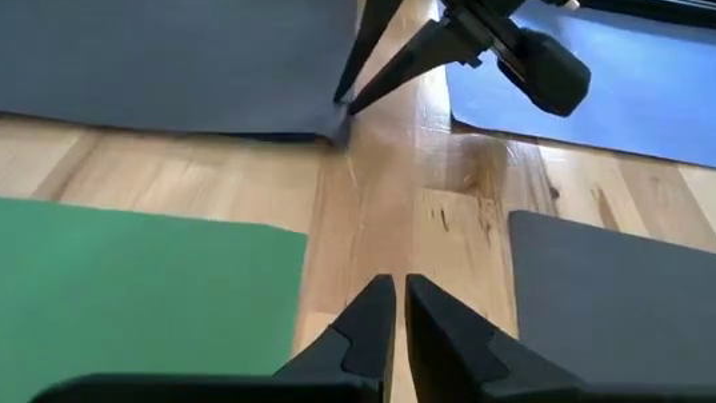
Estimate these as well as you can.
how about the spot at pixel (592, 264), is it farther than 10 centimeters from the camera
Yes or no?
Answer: yes
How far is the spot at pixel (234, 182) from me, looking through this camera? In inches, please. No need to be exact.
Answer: ~9 inches
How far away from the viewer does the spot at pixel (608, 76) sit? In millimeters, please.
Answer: ~350 millimeters
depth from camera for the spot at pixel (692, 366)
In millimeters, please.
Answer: ~182 millimeters
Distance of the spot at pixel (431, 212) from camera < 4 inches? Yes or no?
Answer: no
